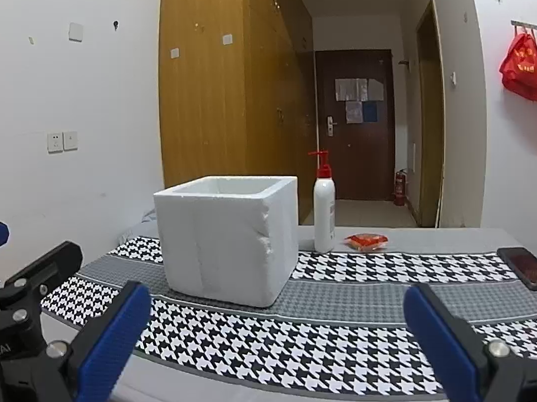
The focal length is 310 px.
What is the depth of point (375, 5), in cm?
308.3
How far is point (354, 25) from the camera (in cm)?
353.8
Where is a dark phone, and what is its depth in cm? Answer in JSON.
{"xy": [528, 267], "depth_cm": 39.4}
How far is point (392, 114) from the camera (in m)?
3.677
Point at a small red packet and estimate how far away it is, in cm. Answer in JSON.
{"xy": [366, 240], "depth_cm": 58.3}
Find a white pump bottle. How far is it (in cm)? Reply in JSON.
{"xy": [324, 214], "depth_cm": 57.3}
